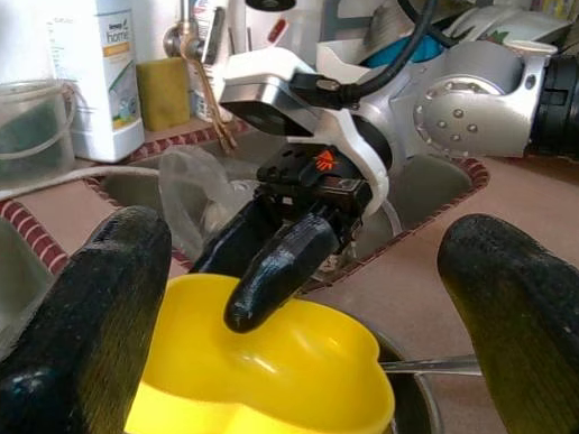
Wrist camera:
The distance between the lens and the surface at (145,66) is 57.0 centimetres.
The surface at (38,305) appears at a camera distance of 6.3 centimetres.
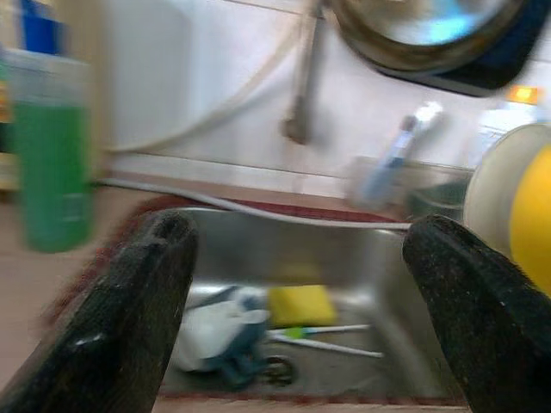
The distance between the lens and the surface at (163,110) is 52.3 centimetres.
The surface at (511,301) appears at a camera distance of 6.4 centimetres.
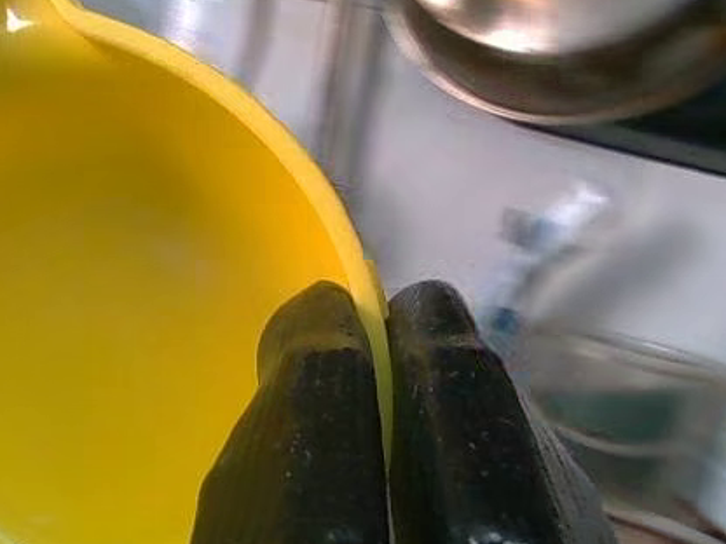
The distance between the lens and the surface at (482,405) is 6.7 centimetres.
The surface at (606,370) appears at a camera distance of 41.3 centimetres.
